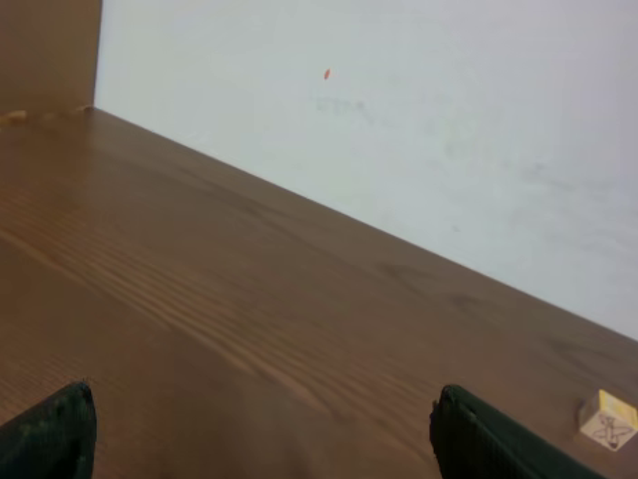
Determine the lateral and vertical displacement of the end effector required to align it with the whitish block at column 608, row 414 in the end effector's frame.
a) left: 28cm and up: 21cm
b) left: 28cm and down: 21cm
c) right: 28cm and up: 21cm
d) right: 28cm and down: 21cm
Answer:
d
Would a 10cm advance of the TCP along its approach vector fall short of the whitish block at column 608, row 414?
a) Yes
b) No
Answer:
a
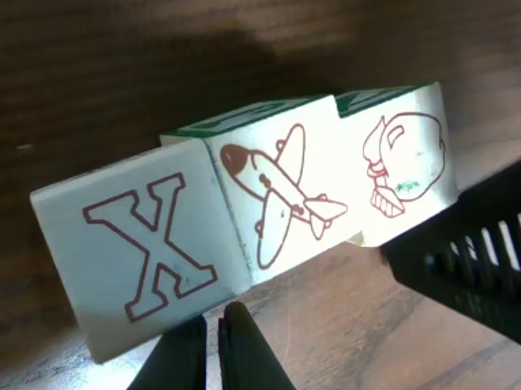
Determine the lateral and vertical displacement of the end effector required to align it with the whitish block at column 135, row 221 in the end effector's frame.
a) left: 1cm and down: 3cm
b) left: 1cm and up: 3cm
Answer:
b
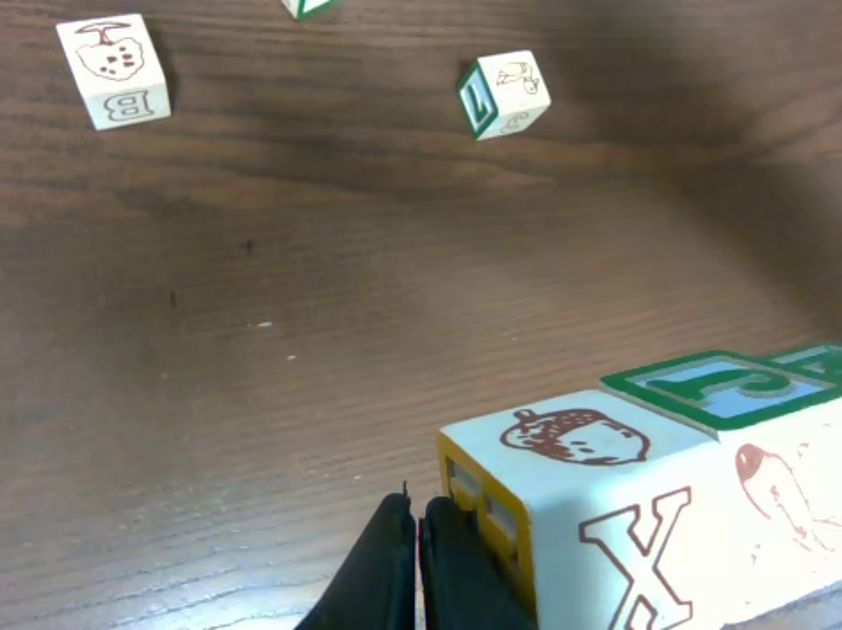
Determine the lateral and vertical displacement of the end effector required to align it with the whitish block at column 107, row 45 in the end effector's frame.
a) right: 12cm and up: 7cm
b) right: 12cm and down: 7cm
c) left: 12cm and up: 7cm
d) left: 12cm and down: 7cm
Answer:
c
